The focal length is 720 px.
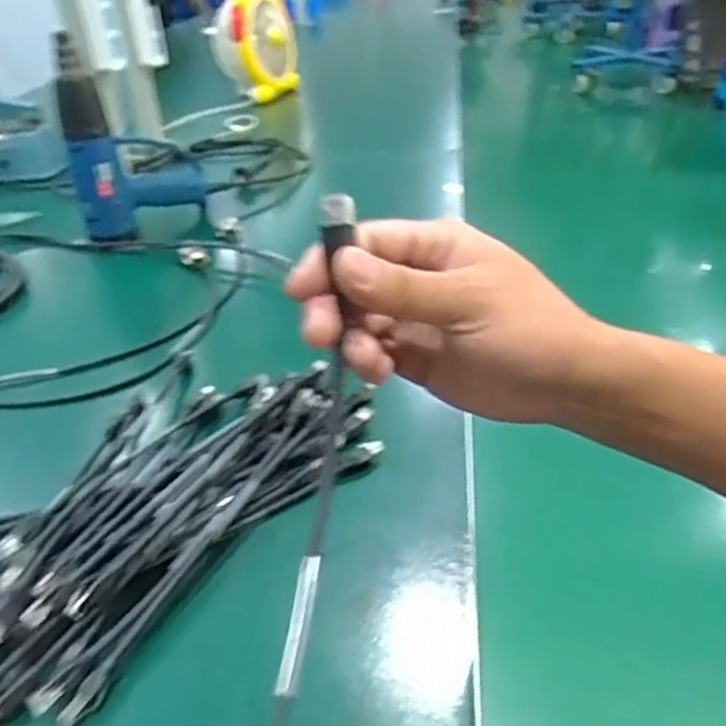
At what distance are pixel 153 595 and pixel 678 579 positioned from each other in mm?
1004

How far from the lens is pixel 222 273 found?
94.6 centimetres

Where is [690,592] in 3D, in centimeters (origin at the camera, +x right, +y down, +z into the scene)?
(54.4, 38.1, 119.4)

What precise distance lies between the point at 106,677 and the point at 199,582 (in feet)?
0.28

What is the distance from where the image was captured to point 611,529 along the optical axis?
1177 millimetres

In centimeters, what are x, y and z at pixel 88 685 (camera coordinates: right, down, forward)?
(-15.8, 18.6, 41.5)

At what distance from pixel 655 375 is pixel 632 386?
0.01 meters

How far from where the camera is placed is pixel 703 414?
1.167 ft

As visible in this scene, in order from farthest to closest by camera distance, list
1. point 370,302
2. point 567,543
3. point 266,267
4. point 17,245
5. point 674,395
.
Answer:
point 567,543
point 17,245
point 266,267
point 674,395
point 370,302

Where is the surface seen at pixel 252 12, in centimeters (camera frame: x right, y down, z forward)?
(-27.1, -85.8, 175.9)

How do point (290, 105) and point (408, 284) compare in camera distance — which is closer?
point (408, 284)

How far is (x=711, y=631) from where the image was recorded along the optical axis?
1.20 metres

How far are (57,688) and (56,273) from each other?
77.6 centimetres

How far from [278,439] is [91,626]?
195 millimetres

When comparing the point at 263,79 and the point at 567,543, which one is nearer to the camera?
the point at 567,543

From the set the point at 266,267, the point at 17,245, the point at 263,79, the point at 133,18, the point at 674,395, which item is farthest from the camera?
the point at 263,79

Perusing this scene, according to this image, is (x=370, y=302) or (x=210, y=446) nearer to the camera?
(x=370, y=302)

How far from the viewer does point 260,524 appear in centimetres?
53.1

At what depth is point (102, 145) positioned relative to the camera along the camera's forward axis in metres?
0.97

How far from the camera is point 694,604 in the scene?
1.20 meters

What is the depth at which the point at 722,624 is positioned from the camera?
47.10 inches

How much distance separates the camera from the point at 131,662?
1.408ft

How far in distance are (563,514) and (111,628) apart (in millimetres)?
895
